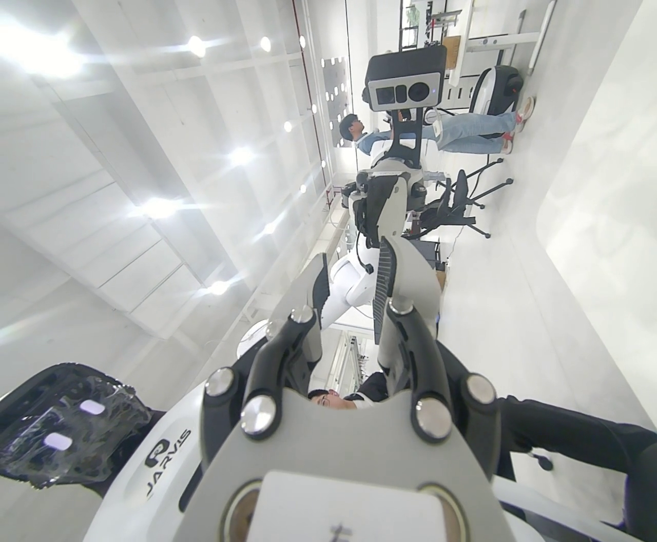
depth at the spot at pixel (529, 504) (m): 0.32
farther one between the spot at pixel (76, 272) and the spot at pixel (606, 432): spot at pixel (76, 272)
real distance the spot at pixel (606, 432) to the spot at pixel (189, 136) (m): 3.98
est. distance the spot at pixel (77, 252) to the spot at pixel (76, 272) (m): 0.18
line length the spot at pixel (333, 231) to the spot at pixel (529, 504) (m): 5.87
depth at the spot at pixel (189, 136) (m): 2.83
